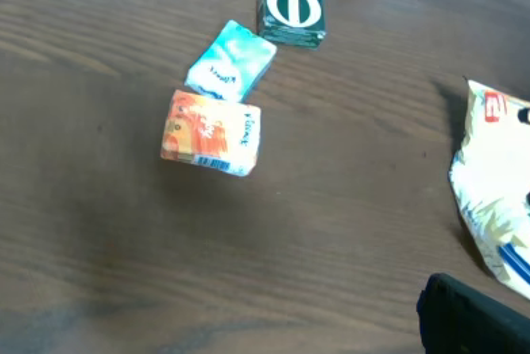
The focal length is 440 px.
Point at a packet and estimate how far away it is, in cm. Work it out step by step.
Position in the image: (210, 139)
Endpoints: (165, 123), (258, 143)
Span in the image = sqrt((258 - 165)^2 + (143 - 123)^2) = 95 px
Real span: about 7.5 cm
Distance from the camera = focal length * real span / span in the image = 440 * 7.5 / 95 = 34.7 cm
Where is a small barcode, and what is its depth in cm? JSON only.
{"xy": [220, 164], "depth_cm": 34.7}
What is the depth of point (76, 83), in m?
0.374
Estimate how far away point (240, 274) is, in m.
0.327
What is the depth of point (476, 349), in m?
0.072
